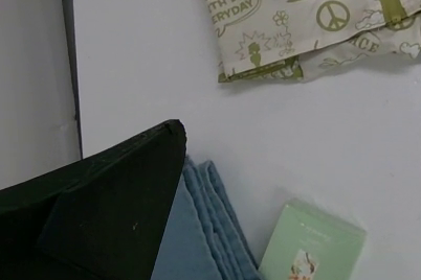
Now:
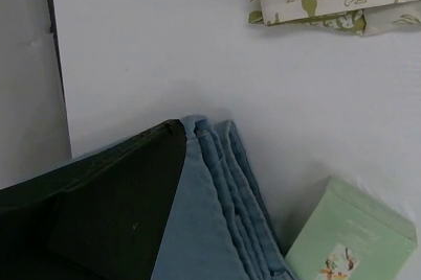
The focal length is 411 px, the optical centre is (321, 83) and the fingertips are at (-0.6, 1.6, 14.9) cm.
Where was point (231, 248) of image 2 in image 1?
[211, 260]
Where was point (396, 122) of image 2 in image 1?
[337, 145]
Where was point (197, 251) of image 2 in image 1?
[184, 272]
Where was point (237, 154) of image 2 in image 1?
[216, 186]
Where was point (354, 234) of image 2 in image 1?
[311, 239]
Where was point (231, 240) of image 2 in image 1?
[211, 254]
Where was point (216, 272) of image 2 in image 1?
out of view
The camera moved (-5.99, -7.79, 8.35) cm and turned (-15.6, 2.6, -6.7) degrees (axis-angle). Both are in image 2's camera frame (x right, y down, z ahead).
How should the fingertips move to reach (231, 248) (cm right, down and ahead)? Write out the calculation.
In image 1: (211, 260)
Lens distortion: small
Corrected for the turn = (211, 260) rotated by (15.6, -2.6, 6.7) degrees = (187, 126)
Disparity in y = 126 - 248 = -122 px
Pixels from centre = 126 - 83 = 43 px
Depth = (focal length * move down - pixels from centre * move ahead) / disparity = (411 * (-7.79) - 43 * 8.35) / (-122) = (-3201.69 - 359.05) / (-122) = -3560.74 / (-122) = 29.2 cm
Right of the camera = (x - centre x) * depth / focal length = (231 - 321) * 29.2 / 411 = -6.4 cm
Down from the camera = (y - centre y) * depth / focal length = (248 - 83) * 29.2 / 411 = 11.7 cm
Offset = (right, down, depth) - fingertips = (-6.4, 11.7, 29.2) - (-0.6, 1.6, 14.9) = (-5.8, 10.1, 14.3) cm
Would the fingertips close on that exact spot? no
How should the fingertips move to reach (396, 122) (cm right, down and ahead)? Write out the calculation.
In image 1: (337, 145)
Lens distortion: small
Corrected for the turn = (337, 145) rotated by (15.6, -2.6, 6.7) degrees = (317, 33)
Disparity in y = 33 - 122 = -89 px
Pixels from centre = 33 - 83 = -50 px
Depth = (focal length * move down - pixels from centre * move ahead) / disparity = (411 * (-7.79) - (-50) * 8.35) / (-89) = (-3201.69 - (-417.5)) / (-89) = -2784.19 / (-89) = 31.3 cm
Right of the camera = (x - centre x) * depth / focal length = (396 - 321) * 31.3 / 411 = 5.7 cm
Down from the camera = (y - centre y) * depth / focal length = (122 - 83) * 31.3 / 411 = 3.0 cm
Offset = (right, down, depth) - fingertips = (5.7, 3.0, 31.3) - (-0.6, 1.6, 14.9) = (6.3, 1.4, 16.4) cm
Would the fingertips close on that exact spot? no
